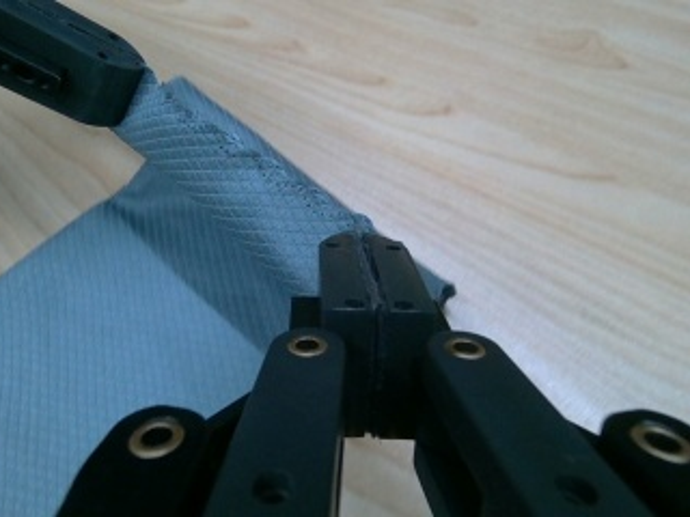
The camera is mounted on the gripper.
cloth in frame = Yes
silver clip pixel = Not visible
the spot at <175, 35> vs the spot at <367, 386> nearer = The spot at <367, 386>
